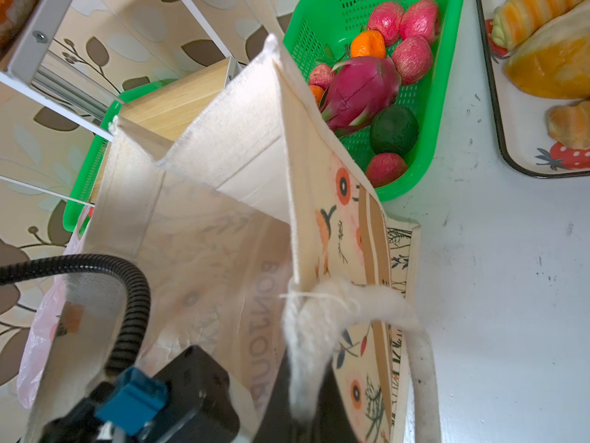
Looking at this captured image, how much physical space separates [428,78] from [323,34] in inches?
8.74

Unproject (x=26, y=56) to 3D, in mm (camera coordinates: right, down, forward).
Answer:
(-185, -107, 177)

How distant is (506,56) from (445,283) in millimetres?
304

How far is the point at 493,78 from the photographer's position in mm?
318

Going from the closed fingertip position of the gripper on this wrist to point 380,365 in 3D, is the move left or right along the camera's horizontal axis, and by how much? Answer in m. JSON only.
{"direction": "right", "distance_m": 0.049}

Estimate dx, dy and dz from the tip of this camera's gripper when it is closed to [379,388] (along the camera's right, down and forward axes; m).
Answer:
(0.046, 0.042, 0.049)

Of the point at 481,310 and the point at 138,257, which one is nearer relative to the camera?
the point at 138,257

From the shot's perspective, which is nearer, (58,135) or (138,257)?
(138,257)

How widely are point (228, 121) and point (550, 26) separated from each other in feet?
1.36

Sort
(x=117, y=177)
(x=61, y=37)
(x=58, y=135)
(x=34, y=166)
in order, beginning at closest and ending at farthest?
(x=117, y=177) < (x=61, y=37) < (x=34, y=166) < (x=58, y=135)

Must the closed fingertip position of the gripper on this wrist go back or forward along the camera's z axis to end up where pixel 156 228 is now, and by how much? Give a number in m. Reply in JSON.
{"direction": "forward", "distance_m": 0.072}

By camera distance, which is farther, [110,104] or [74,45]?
[110,104]

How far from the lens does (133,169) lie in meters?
0.15

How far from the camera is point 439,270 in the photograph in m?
0.30

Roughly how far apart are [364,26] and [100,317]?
0.50m

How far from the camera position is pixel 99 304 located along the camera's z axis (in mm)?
167

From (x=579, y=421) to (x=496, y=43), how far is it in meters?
0.42

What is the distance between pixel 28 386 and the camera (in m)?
0.49

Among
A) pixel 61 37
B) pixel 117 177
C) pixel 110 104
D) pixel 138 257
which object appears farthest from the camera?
pixel 110 104

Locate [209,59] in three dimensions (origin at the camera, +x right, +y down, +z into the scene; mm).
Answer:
(-200, -357, 583)

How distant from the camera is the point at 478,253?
11.37 inches

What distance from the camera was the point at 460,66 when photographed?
360 mm

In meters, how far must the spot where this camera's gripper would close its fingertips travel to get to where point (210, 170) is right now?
0.08

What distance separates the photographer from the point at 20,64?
0.572 feet

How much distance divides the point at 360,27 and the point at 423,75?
0.591 feet

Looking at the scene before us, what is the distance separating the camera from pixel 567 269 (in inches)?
9.72

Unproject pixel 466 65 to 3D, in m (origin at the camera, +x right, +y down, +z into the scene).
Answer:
(0.256, -0.219, 0.355)
